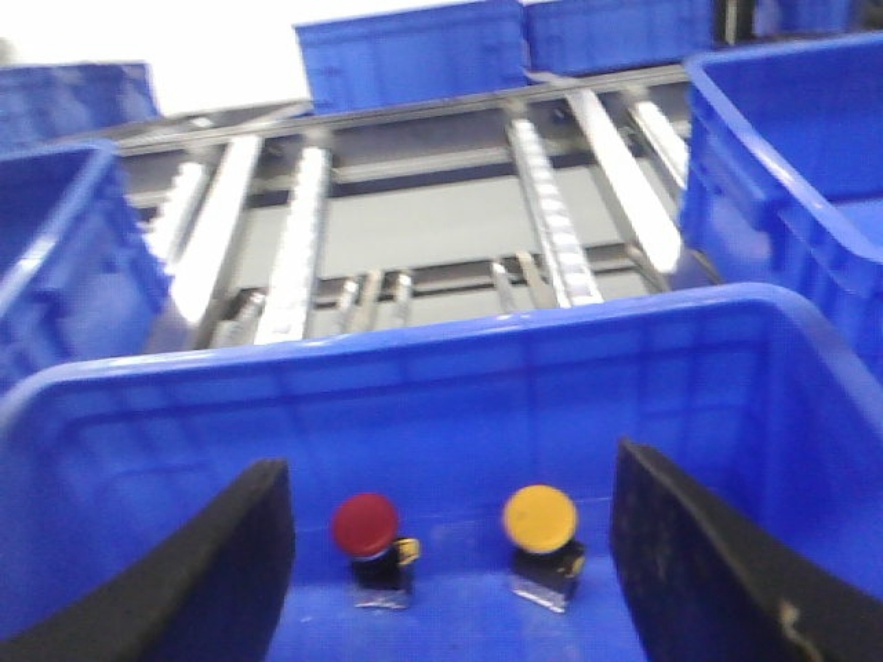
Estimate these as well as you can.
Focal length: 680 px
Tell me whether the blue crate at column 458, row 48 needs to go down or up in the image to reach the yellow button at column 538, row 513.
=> Down
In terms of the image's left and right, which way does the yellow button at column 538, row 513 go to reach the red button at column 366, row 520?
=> Left
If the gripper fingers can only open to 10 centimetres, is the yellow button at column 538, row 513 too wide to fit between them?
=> No
